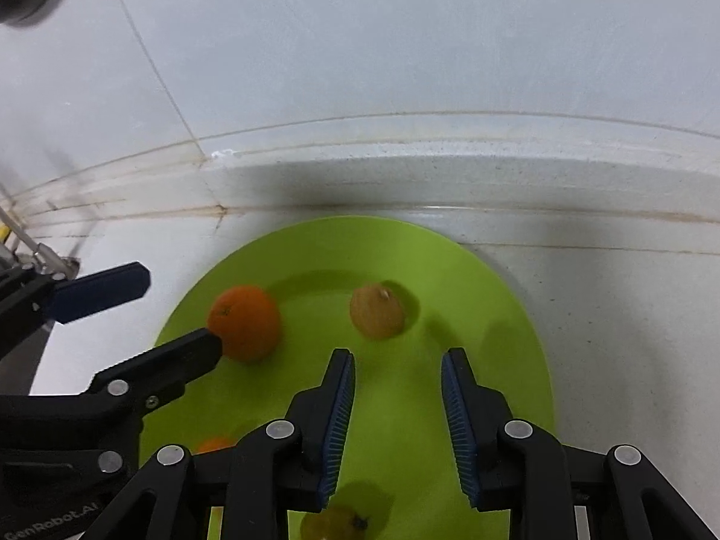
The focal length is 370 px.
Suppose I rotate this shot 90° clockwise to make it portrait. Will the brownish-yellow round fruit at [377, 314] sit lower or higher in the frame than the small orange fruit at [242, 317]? Lower
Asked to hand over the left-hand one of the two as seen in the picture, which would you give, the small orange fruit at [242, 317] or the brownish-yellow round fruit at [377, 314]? The small orange fruit
